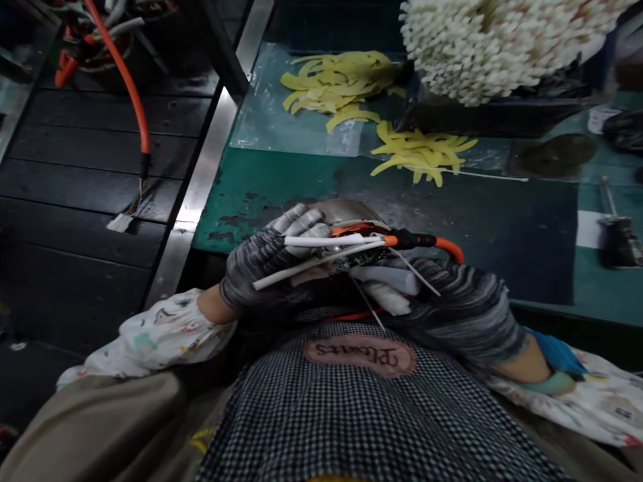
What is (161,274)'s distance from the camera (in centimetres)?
30.6

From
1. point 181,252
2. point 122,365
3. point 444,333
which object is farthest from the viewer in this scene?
point 181,252

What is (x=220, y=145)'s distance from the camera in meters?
0.326

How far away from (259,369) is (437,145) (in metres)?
0.436

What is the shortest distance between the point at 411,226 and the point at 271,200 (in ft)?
0.686

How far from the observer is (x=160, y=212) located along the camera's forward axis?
319 mm

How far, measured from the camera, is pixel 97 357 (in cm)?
21.2

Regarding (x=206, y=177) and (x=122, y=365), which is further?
(x=206, y=177)

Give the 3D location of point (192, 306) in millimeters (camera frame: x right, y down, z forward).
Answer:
(-151, 103, 226)

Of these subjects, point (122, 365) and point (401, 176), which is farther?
point (401, 176)

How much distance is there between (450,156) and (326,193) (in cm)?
18.2

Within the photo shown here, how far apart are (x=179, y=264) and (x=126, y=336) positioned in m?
0.137

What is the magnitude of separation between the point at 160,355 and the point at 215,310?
0.252 ft

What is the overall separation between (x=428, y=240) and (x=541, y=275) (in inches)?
9.49

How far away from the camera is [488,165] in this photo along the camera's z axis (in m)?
0.324

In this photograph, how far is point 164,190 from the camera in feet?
1.055

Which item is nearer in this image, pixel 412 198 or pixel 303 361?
pixel 303 361

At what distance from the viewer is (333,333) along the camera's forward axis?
0.301 meters

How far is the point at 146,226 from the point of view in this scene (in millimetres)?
317

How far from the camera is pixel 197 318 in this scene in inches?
8.61

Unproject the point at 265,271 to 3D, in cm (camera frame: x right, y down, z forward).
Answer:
(-4.7, 3.4, 17.0)

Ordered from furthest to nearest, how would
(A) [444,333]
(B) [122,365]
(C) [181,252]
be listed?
(C) [181,252], (B) [122,365], (A) [444,333]

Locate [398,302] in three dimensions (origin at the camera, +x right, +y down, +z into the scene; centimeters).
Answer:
(6.5, 7.1, 19.2)
